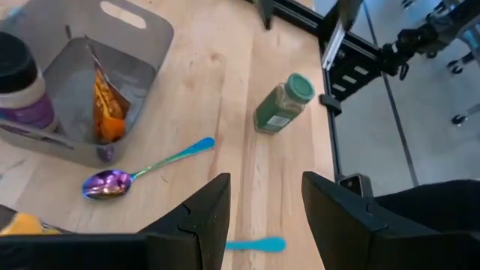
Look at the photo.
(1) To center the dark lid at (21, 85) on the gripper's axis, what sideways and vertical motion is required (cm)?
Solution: 18.6cm to the left, 2.9cm up
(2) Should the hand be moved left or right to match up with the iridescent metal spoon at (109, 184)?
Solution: left
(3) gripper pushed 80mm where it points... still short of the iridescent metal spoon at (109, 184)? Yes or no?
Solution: yes
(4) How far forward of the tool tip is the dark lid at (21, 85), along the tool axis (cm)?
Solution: ~9.6cm
